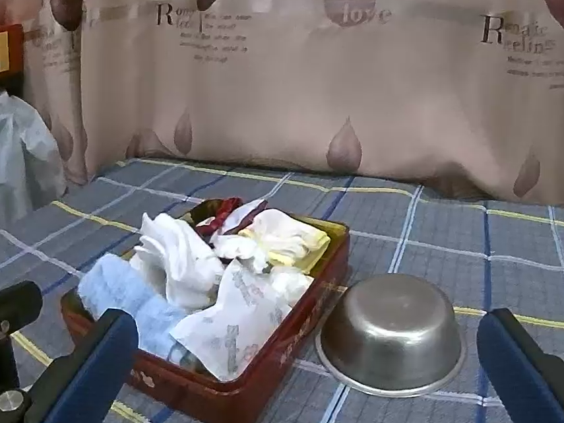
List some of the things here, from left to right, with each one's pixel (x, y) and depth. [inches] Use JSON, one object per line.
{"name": "blue cloth", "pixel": [111, 282], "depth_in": 11.0}
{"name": "white cloth", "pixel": [191, 270], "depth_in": 11.7}
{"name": "white cloth", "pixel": [225, 336], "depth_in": 10.5}
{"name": "white cloth", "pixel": [231, 247], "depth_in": 13.1}
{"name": "white cloth", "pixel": [285, 240], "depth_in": 14.7}
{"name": "white cloth", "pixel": [291, 284], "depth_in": 13.3}
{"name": "metal bowl", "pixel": [392, 335], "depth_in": 11.0}

